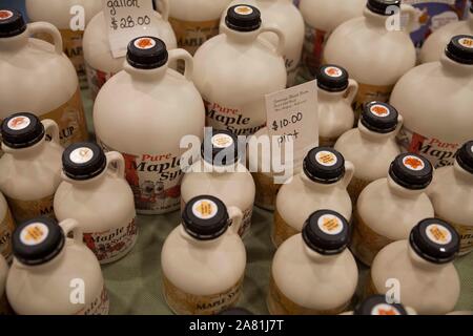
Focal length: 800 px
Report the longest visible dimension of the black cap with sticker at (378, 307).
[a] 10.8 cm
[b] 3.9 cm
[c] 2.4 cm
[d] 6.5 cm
b
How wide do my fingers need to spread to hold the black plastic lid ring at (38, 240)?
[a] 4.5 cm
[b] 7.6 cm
a
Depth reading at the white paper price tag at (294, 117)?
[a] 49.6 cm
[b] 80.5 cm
b
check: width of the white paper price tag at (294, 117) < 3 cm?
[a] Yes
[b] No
b
